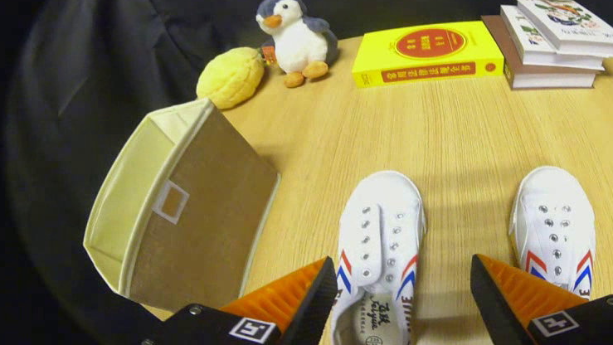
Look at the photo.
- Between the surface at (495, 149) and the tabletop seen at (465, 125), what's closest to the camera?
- the surface at (495, 149)
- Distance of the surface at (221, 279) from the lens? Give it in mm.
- 310 mm
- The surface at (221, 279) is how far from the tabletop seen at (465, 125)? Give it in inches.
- 16 in
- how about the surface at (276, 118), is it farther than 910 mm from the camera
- no
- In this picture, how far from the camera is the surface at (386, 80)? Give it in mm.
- 439 mm
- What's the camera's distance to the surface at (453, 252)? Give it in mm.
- 230 mm
